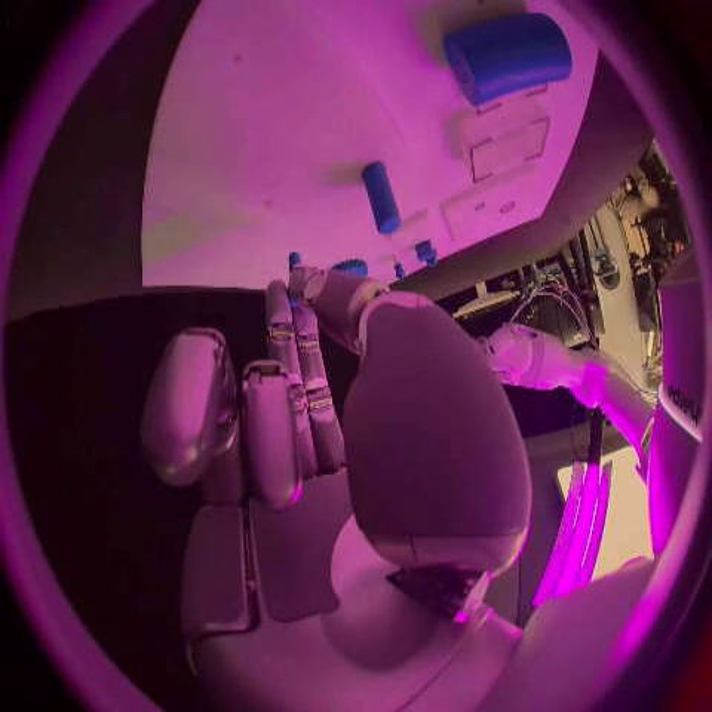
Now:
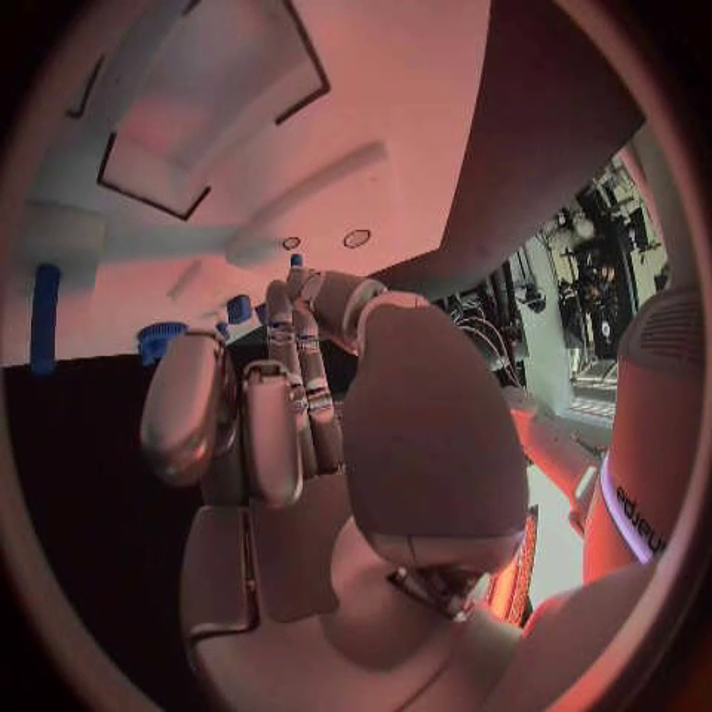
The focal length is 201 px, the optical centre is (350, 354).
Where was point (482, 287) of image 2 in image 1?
[562, 255]
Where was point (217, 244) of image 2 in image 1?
[446, 198]
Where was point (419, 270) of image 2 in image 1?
[521, 235]
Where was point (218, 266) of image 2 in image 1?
[434, 214]
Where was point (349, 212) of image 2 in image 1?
[509, 192]
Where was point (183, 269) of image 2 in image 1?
[415, 210]
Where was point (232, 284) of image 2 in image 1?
[429, 229]
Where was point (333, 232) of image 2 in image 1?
[498, 202]
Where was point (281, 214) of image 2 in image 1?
[485, 189]
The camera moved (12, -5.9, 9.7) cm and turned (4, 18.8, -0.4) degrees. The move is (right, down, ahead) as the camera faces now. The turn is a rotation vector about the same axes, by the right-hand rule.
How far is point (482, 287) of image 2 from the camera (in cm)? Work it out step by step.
In image 1: (562, 255)
Lens distortion: too large to triangulate
Depth by eye ≈ 55.0 cm
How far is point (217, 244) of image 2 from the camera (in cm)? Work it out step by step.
In image 1: (446, 198)
Lens distortion: too large to triangulate
Depth by eye ≈ 10.1 cm
